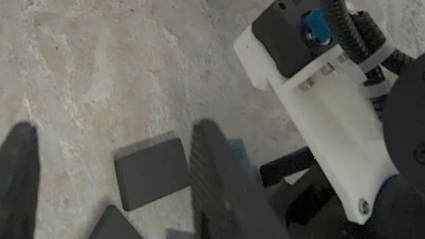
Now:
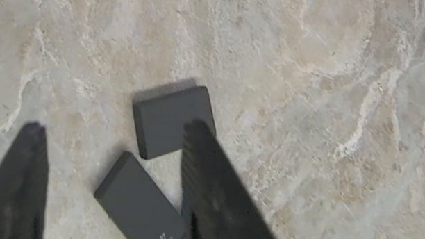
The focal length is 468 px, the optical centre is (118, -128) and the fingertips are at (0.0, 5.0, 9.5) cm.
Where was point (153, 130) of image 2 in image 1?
[134, 183]
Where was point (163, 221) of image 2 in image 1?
out of view
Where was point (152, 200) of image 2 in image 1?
out of view
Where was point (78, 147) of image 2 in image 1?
[66, 205]
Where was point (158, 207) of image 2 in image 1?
out of view
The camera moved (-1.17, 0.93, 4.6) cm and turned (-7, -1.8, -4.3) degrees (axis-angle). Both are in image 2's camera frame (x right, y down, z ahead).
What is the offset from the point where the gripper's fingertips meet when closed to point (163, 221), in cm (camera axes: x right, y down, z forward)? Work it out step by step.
Same point in image 1: out of view, so can't triangulate
Depth: about 22.7 cm
Right of the camera: about 2.2 cm
Down from the camera: about 15.9 cm
Offset = (right, down, depth) - fingertips = (2.2, 15.9, 22.7) - (0.0, 5.0, 9.5) = (2.2, 10.9, 13.2) cm
Would closing now pinch that exact spot? no
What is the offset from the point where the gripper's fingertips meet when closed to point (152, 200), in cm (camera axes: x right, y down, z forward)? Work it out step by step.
Same point in image 1: out of view, so can't triangulate
Depth: about 22.9 cm
Right of the camera: about 1.7 cm
Down from the camera: about 15.0 cm
Offset = (right, down, depth) - fingertips = (1.7, 15.0, 22.9) - (0.0, 5.0, 9.5) = (1.7, 10.0, 13.4) cm
Would closing now pinch that exact spot? no
